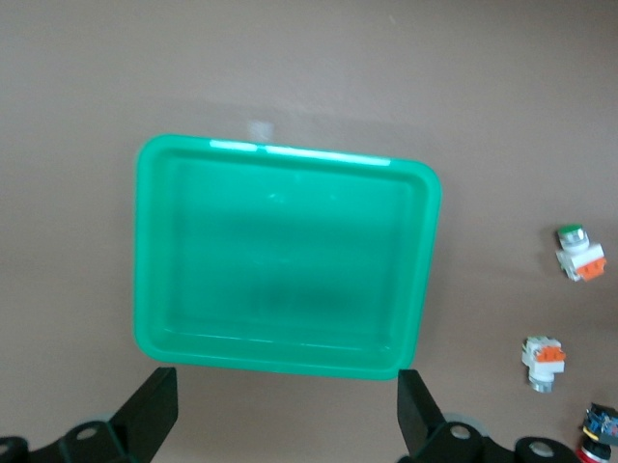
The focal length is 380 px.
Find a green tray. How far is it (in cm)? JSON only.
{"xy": [284, 256], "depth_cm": 45.2}
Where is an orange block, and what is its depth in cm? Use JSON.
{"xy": [591, 270], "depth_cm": 43.6}
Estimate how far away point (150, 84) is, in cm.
41.1
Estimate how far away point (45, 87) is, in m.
0.409
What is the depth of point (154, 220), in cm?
42.0
